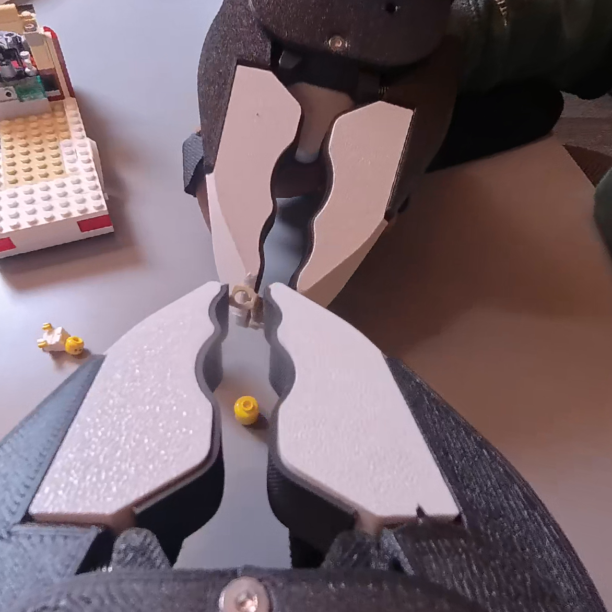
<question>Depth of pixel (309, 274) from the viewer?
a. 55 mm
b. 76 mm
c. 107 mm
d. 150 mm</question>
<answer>d</answer>
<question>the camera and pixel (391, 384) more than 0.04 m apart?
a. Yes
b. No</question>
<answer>a</answer>
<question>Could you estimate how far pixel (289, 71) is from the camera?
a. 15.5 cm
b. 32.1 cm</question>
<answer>a</answer>
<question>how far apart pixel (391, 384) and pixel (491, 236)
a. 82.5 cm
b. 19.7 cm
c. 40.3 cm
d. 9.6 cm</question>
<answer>b</answer>
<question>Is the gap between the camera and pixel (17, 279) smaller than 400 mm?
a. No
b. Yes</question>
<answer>b</answer>
